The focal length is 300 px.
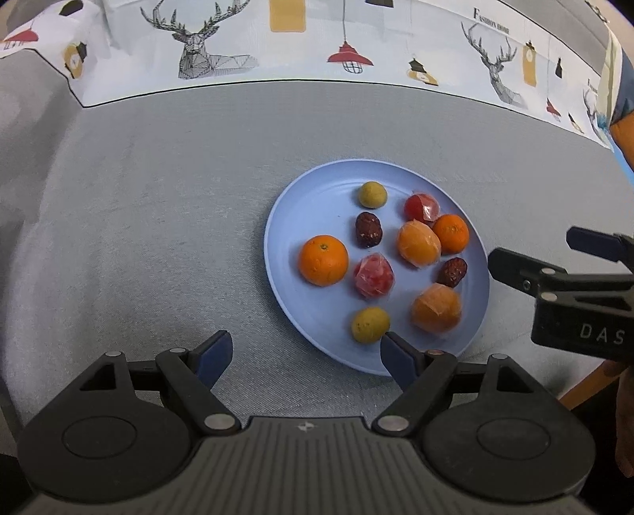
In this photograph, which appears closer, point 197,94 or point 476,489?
point 476,489

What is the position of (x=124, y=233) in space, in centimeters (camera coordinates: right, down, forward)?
(-16.9, -2.9, 23.1)

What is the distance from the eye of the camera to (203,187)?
0.26 meters

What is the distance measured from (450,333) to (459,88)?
48.7 centimetres

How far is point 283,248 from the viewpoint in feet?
0.77

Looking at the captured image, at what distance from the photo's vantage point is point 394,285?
219 millimetres

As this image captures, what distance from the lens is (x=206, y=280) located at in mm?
223

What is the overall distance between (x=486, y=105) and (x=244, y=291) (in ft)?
1.81

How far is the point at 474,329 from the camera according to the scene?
0.683 feet

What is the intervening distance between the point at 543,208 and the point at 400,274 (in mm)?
291

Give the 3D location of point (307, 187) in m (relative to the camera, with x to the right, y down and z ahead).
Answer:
(-0.001, -0.069, 0.254)

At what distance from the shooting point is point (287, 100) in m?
0.34

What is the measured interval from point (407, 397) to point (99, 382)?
0.307ft

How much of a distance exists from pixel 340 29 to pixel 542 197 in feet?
1.41

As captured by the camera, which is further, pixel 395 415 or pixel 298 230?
pixel 298 230

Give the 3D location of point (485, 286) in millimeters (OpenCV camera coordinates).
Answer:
(157, 19, 227)

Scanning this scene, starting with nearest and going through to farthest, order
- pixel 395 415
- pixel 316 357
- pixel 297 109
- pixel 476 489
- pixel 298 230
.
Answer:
pixel 476 489
pixel 395 415
pixel 316 357
pixel 298 230
pixel 297 109

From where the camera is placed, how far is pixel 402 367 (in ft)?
0.35

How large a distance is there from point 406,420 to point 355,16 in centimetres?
57.3

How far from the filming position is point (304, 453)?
51 mm

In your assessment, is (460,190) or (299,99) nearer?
(460,190)

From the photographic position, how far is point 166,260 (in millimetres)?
226

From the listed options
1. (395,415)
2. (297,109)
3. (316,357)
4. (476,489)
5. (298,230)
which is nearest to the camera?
(476,489)
